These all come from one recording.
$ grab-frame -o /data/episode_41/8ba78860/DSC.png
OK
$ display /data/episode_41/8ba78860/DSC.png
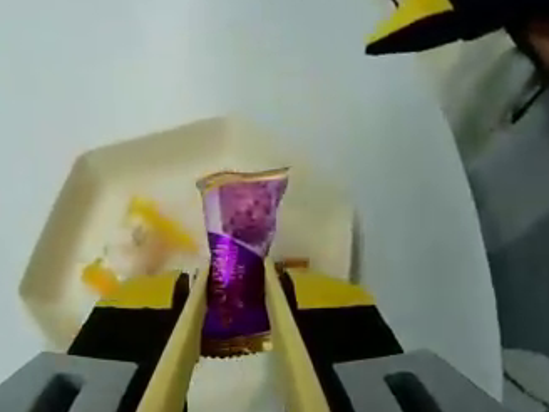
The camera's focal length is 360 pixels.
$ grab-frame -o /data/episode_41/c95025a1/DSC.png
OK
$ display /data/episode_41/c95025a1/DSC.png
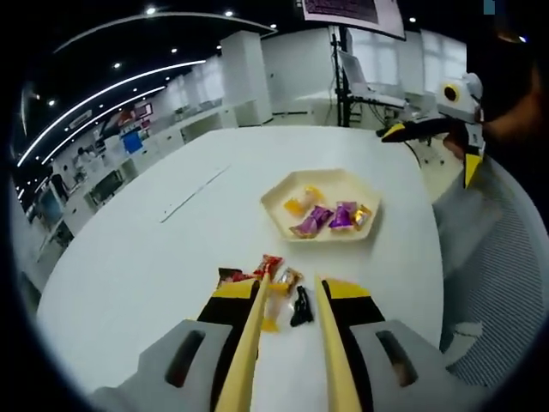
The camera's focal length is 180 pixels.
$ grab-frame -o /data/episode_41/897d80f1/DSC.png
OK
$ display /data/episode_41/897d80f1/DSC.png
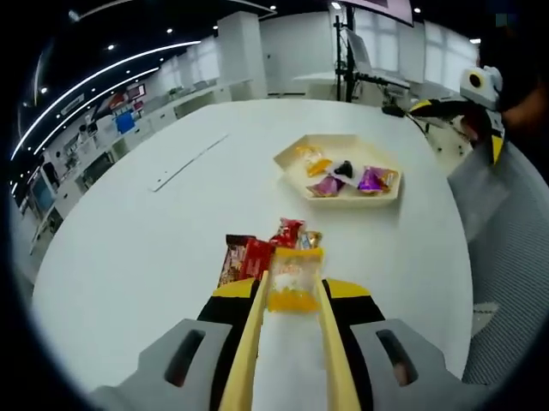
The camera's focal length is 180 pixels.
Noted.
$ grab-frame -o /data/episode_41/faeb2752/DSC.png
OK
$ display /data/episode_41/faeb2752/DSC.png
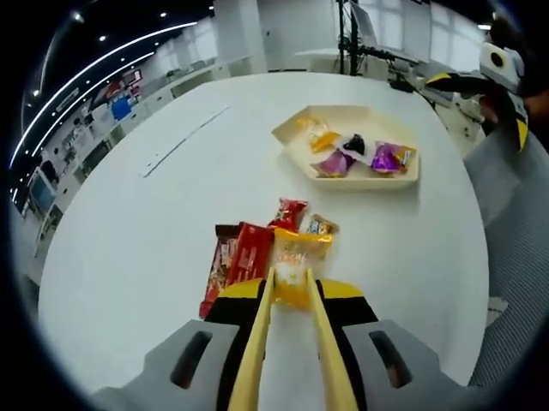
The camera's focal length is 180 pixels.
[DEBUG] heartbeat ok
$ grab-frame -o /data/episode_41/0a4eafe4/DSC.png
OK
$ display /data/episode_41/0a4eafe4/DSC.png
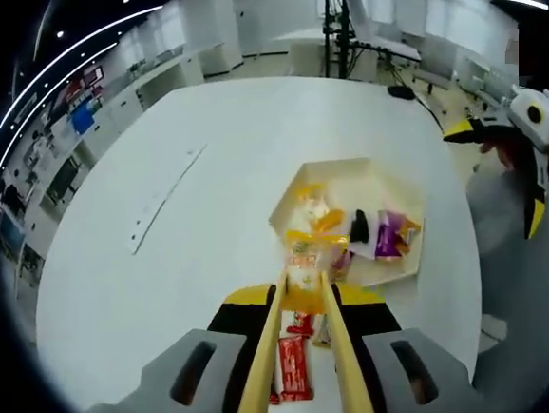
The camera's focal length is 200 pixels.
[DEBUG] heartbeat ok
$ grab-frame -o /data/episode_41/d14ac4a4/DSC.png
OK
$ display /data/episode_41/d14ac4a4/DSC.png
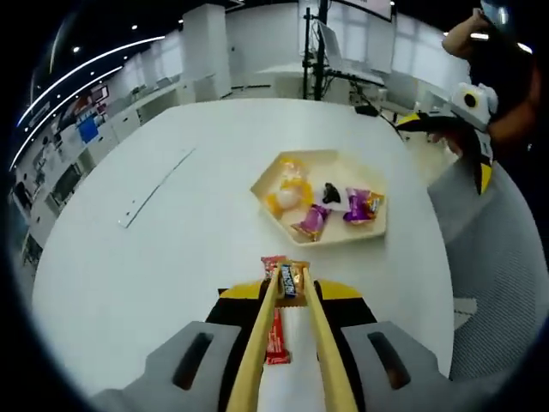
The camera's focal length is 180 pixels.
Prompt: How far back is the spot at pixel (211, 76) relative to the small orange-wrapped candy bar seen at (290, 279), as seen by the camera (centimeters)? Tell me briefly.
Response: 281.8 cm more distance.

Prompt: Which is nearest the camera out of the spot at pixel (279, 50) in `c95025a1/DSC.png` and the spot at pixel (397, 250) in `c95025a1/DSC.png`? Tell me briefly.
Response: The spot at pixel (397, 250) in `c95025a1/DSC.png` sits closer.

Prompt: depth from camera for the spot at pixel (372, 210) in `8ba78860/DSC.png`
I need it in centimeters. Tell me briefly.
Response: 26.5 cm or so.

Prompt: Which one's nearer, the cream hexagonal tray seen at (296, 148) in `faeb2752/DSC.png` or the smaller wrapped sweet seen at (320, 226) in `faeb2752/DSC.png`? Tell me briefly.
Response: The smaller wrapped sweet, by the look of it.

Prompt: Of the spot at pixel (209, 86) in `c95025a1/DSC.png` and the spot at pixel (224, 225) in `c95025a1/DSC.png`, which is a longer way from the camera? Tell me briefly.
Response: That would be the spot at pixel (209, 86) in `c95025a1/DSC.png`.

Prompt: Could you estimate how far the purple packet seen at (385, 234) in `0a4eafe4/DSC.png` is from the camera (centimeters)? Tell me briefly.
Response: Depth: 22.4 cm.

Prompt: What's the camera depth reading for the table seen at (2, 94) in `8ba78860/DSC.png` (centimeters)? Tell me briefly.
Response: Its depth is about 28.5 cm.

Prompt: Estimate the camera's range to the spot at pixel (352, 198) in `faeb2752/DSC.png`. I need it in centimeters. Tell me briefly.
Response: About 19.5 cm.

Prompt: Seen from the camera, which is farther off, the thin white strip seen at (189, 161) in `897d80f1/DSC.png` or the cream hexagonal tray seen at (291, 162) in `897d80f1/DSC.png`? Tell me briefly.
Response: The thin white strip is further.

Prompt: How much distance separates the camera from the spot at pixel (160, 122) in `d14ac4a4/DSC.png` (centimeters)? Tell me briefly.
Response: Close to 65.6 cm.

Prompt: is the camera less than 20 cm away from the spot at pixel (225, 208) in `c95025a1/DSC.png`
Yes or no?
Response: no

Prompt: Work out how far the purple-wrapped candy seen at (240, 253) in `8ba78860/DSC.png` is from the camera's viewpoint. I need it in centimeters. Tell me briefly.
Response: It's roughly 13.8 cm from the lens.

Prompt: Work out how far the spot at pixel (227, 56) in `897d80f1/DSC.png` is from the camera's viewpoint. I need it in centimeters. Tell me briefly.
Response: Close to 310.5 cm.

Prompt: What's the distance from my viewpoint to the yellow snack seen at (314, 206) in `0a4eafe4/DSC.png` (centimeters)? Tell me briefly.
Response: It's roughly 27.4 cm from the lens.

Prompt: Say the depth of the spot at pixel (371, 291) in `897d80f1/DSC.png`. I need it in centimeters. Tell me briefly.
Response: Around 15.5 cm.

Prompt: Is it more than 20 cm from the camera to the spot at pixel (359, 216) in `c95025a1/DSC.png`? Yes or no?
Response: yes

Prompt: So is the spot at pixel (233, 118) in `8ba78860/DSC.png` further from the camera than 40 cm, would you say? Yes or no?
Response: no

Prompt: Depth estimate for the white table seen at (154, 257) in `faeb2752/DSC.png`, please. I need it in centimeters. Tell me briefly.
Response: Maybe 17.1 cm.

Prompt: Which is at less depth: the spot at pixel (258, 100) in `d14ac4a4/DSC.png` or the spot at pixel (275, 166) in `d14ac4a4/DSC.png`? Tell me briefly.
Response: The spot at pixel (275, 166) in `d14ac4a4/DSC.png` is closest.

